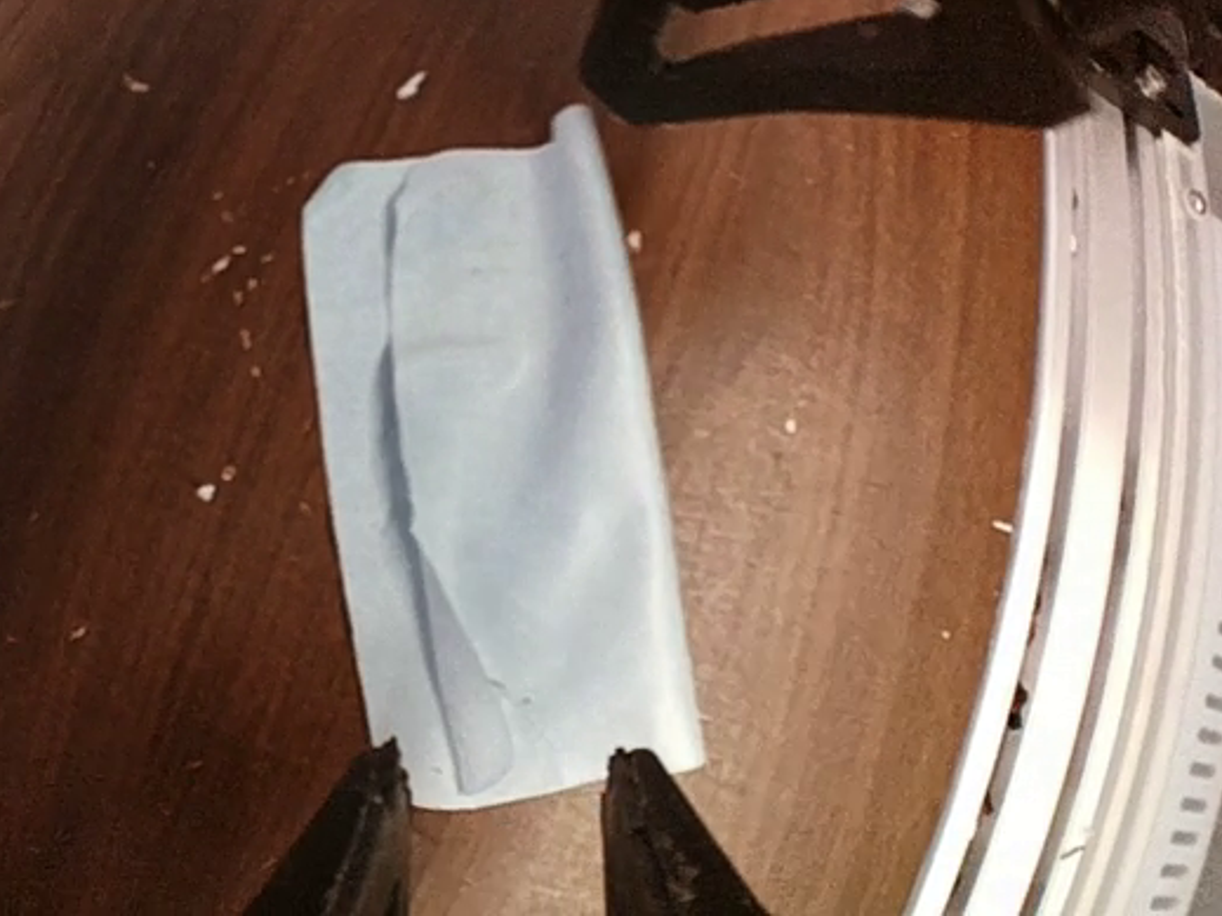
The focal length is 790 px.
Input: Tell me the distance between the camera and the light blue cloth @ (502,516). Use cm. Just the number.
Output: 15.9
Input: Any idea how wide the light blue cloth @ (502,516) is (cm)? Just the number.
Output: 6.7
